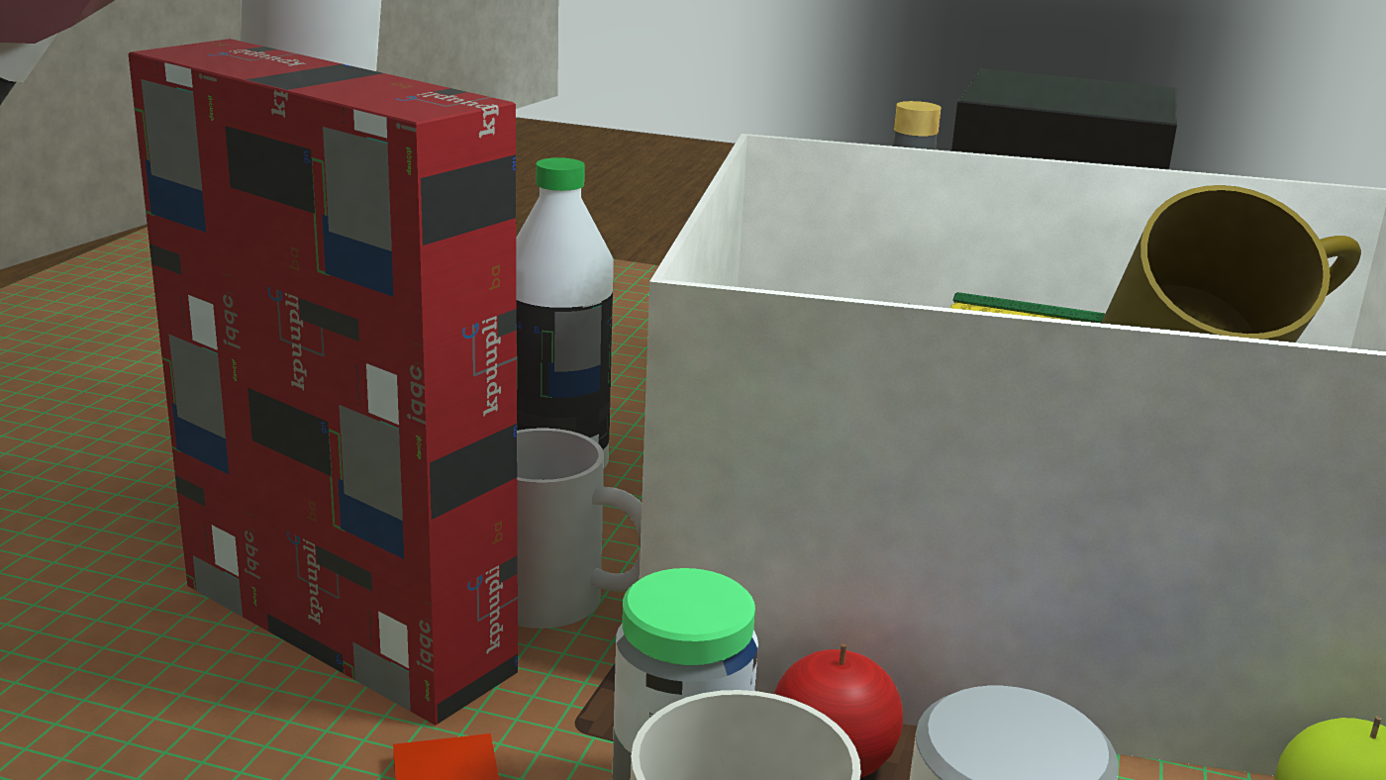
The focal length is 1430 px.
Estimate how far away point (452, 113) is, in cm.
59.6
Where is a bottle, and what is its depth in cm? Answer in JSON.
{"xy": [563, 310], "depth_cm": 89.1}
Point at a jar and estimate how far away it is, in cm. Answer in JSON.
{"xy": [678, 647], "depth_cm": 58.3}
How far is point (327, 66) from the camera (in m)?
0.67
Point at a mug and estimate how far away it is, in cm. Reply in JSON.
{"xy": [1230, 267], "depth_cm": 73.0}
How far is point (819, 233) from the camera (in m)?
0.93
